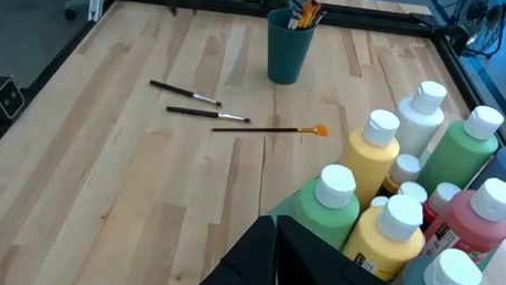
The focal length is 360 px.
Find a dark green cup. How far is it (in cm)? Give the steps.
Location: (288, 42)
Endpoints: (268, 45), (309, 45)
Apparent span = 309 − 268 = 41 px
Physical span ≈ 6.6 cm
Distance from the camera = focal length × physical span ÷ apparent span = 360 × 6.6 ÷ 41 = 58.0 cm
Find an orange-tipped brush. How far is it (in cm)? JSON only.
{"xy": [320, 129], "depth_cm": 55.8}
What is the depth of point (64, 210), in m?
0.418
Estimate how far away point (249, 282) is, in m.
0.066
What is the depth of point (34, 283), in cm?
35.8
